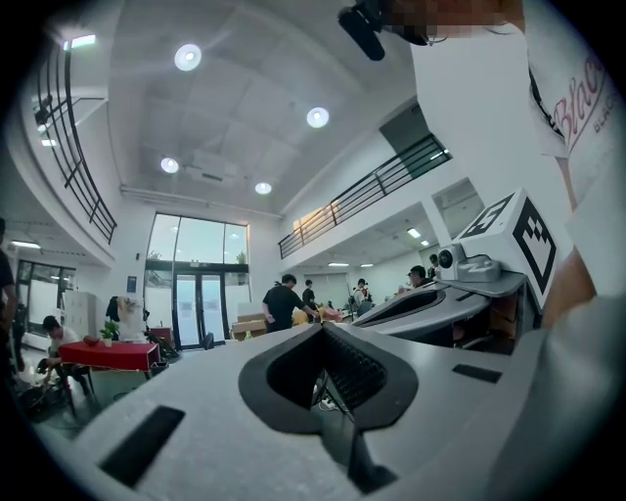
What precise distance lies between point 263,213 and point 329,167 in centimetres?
300.1

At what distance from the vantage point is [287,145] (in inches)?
144.28

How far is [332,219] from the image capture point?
4.267 meters

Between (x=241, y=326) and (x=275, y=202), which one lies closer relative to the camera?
(x=241, y=326)

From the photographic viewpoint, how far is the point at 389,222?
3357 mm

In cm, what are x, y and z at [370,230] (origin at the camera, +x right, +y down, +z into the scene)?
(130.1, -48.5, 357.2)

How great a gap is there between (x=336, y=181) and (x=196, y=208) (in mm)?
4945

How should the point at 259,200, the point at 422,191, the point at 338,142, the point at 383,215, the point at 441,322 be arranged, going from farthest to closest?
the point at 259,200, the point at 338,142, the point at 383,215, the point at 422,191, the point at 441,322

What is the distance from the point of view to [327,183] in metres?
4.558

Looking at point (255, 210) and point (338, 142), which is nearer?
point (338, 142)

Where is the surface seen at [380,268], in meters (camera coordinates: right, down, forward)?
(2.659, 0.796, 5.973)

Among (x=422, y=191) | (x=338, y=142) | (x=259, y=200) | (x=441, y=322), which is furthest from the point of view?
(x=259, y=200)

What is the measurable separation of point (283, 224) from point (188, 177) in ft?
12.829

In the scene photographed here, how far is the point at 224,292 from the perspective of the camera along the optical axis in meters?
4.449

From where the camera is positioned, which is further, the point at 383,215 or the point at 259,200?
the point at 259,200

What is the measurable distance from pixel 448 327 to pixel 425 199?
3.225 metres

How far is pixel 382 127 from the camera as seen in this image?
128.15 inches

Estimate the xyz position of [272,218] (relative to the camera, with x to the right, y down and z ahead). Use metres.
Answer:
(-1.945, -1.329, 6.089)

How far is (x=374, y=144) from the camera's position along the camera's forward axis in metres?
3.478

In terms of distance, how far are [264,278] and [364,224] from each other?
3888 mm

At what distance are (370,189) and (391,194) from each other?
0.640 m

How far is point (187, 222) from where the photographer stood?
4.220 metres

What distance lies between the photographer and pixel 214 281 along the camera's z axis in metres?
4.432
